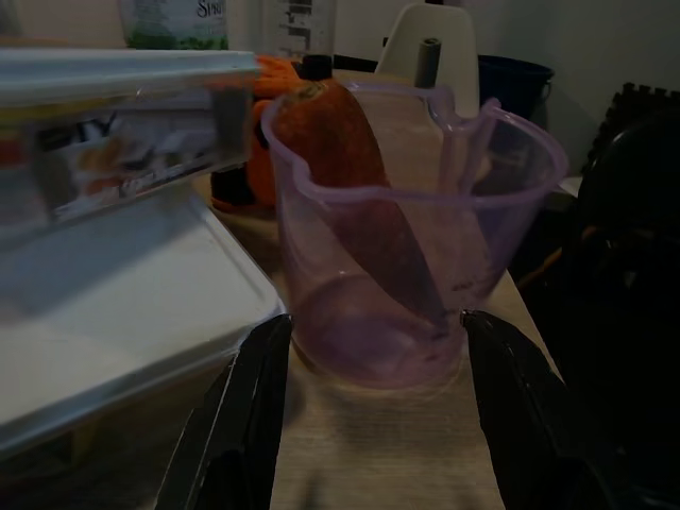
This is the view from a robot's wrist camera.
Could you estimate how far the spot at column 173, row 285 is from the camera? about 17.1 cm
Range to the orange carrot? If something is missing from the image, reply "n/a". about 16.0 cm
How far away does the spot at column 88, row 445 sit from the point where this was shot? about 16.2 cm
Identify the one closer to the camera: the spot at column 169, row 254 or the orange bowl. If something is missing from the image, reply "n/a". n/a
